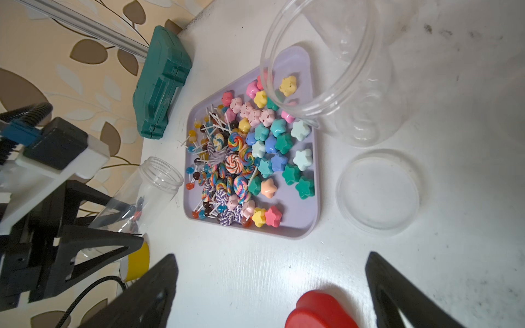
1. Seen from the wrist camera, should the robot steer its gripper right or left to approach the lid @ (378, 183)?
right
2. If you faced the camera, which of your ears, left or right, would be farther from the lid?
right
